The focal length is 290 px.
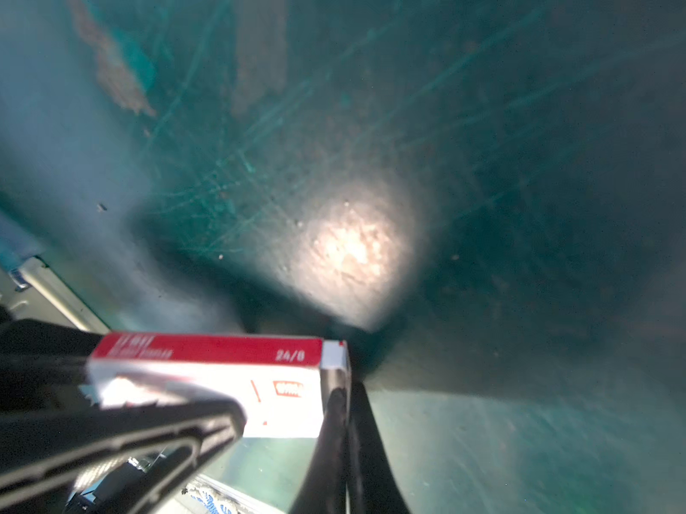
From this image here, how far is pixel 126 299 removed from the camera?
0.454 feet

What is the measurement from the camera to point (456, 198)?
0.164ft

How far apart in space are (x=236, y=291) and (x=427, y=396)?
0.07 meters

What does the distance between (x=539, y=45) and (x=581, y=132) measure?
1.3cm

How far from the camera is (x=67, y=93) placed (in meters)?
0.07

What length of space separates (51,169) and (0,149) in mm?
27

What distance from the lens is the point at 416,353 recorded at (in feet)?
0.26

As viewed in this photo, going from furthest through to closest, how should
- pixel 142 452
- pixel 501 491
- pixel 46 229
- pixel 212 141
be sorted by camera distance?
pixel 46 229 > pixel 501 491 > pixel 142 452 > pixel 212 141

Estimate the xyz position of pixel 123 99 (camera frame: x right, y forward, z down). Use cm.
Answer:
(-5.2, 6.5, -3.5)

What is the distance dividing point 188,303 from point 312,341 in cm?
5.8

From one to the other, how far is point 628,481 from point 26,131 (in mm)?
194

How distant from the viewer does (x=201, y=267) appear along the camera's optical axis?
0.10 meters

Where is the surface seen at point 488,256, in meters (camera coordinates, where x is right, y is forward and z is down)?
(0.027, 0.054, 0.000)

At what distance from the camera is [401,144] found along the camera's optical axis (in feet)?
0.16

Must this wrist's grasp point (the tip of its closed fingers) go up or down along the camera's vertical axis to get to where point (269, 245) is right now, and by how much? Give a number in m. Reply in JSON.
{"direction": "up", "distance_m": 0.046}

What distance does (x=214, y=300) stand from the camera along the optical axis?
10.5 cm

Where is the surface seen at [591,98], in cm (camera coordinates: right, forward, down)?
(3.2, 3.6, -1.9)

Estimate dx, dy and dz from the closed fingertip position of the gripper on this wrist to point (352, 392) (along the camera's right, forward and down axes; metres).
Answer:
(0.004, -0.006, -0.005)

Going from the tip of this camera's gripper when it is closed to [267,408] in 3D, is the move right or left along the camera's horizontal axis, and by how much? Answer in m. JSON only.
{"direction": "left", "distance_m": 0.023}

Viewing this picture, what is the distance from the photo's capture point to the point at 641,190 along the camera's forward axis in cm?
4.0

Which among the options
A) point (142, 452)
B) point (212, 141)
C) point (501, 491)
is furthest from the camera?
point (501, 491)

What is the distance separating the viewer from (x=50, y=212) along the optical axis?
0.12m

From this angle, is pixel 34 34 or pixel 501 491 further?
pixel 501 491

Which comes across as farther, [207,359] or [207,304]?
[207,304]

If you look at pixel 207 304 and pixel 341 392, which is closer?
pixel 341 392

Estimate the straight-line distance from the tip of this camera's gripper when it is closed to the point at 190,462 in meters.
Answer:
0.06

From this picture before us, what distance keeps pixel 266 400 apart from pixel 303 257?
0.159ft
